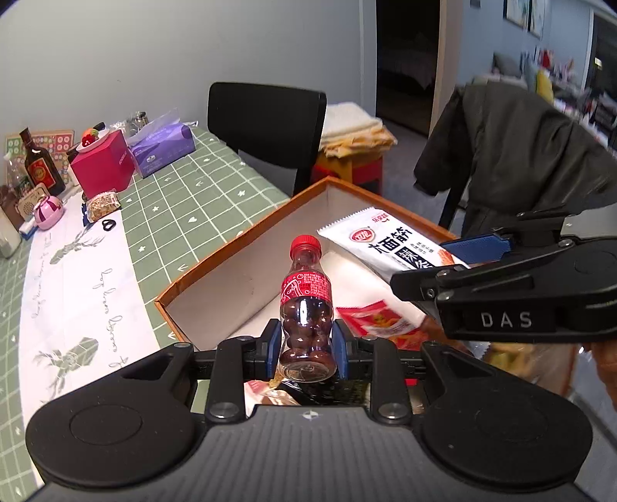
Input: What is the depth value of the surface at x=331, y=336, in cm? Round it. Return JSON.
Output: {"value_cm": 14}
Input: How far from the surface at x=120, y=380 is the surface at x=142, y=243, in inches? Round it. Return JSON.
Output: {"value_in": 17}
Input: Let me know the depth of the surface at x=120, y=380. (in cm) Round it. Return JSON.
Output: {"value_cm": 6}
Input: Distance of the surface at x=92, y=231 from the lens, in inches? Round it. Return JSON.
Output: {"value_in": 18}
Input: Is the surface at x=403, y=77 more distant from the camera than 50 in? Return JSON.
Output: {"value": true}
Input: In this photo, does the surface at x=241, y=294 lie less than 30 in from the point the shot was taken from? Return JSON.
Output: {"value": true}
